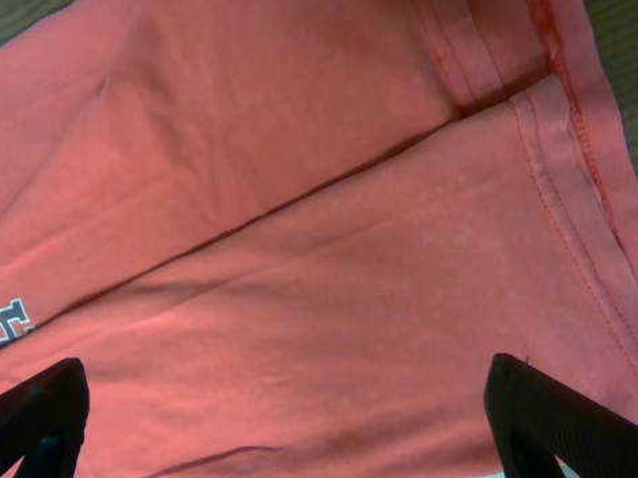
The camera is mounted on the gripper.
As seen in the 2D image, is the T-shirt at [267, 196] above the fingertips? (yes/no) yes
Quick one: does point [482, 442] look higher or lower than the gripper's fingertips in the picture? lower
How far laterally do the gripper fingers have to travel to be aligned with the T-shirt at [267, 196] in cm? 0.9cm to the left
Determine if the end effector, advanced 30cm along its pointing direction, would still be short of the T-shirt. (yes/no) no
